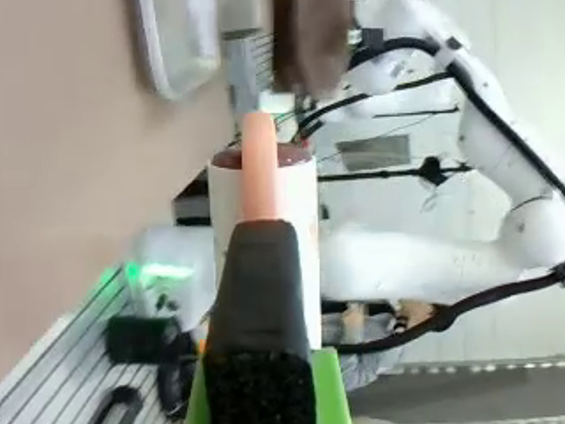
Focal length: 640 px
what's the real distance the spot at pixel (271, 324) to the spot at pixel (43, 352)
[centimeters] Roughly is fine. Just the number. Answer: 72
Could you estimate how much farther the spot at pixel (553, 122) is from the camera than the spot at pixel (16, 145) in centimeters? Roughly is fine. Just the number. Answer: 318
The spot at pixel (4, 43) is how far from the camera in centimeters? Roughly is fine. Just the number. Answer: 47
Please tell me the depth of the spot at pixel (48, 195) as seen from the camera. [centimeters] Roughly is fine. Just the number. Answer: 54
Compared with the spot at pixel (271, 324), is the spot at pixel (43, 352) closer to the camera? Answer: no
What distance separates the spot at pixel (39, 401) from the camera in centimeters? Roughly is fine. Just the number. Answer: 72
